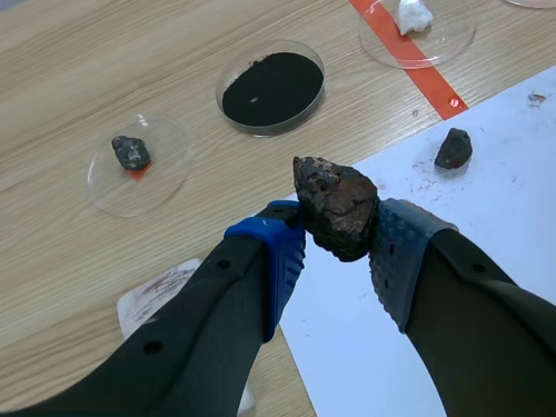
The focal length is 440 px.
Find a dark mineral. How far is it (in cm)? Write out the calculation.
Position in the image: (130, 150)
Opposite edges: (124, 136), (139, 170)
Size in the image = sqrt((139 - 124)^2 + (170 - 136)^2) = 37 px
Physical size ≈ 2.8 cm
Depth = focal length * physical size / size in the image = 440 * 2.8 / 37 = 33.3 cm
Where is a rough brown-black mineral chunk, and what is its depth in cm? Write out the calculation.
Position in the image: (337, 198)
Opposite edges: (301, 209), (376, 209)
Size in the image = 376 - 301 = 75 px
Physical size ≈ 2.4 cm
Depth = focal length * physical size / size in the image = 440 * 2.4 / 75 = 14.1 cm
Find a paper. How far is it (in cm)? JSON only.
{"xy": [550, 195], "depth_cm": 27.1}
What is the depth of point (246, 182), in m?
0.322
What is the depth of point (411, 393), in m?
0.240
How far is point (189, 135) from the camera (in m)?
0.354
